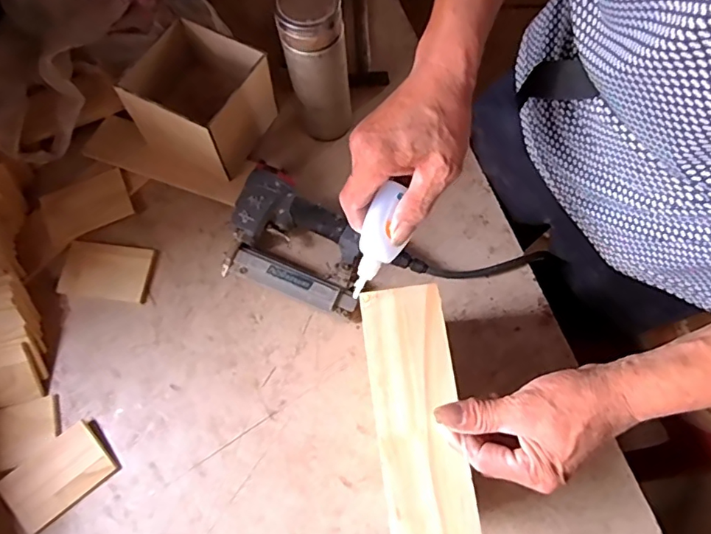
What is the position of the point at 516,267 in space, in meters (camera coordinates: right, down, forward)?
(0.205, 0.001, 0.642)

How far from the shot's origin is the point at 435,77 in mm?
378

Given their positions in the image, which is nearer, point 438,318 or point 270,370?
point 438,318

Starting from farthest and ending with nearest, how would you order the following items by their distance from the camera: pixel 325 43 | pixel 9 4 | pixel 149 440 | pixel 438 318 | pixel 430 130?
pixel 9 4
pixel 149 440
pixel 325 43
pixel 438 318
pixel 430 130

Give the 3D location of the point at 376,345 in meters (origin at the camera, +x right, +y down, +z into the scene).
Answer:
(0.018, 0.067, 0.434)

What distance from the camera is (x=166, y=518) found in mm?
575

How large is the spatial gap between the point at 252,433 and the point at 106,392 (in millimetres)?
184

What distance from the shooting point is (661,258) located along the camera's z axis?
45.1 centimetres

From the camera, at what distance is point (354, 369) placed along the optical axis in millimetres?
619

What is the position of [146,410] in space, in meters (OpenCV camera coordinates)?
(-0.244, 0.168, 0.615)

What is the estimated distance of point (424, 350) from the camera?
0.43 metres

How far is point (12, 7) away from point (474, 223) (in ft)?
2.14

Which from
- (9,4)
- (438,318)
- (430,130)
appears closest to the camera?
(430,130)

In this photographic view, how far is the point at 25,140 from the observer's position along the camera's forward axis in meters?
0.70

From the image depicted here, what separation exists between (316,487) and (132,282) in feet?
1.11

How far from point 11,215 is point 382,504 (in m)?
0.57

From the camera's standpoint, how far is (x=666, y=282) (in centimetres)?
47.2

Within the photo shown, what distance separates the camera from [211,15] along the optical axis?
0.72 meters

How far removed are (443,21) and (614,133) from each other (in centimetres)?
16.3

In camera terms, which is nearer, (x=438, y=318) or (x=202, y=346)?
(x=438, y=318)

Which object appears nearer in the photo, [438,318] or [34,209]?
[438,318]

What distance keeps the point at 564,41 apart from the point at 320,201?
1.122ft

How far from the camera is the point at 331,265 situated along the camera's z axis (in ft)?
2.14
